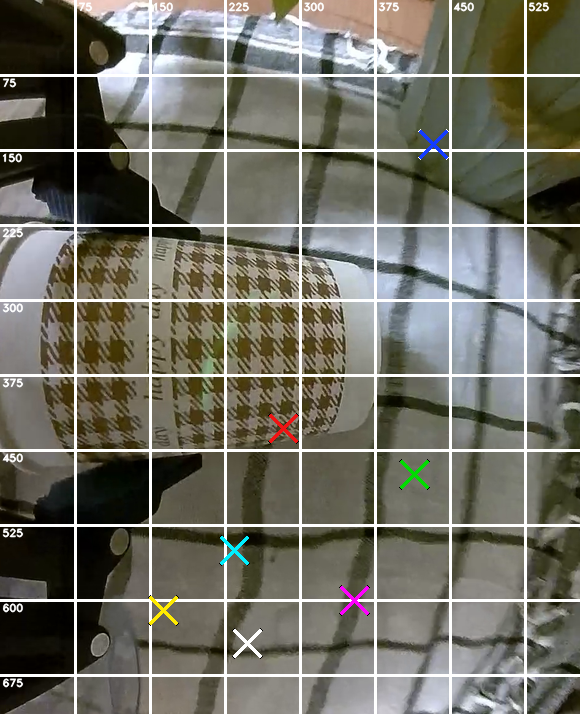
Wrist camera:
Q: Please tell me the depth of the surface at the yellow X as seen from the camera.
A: 0.125 metres
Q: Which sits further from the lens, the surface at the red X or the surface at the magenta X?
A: the surface at the magenta X
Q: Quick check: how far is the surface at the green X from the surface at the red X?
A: 0.088 metres
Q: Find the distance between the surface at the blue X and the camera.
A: 0.166 metres
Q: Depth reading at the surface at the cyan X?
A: 0.136 metres
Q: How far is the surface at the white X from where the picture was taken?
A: 0.129 metres
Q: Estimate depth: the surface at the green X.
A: 0.154 metres
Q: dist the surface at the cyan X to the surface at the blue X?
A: 0.215 metres
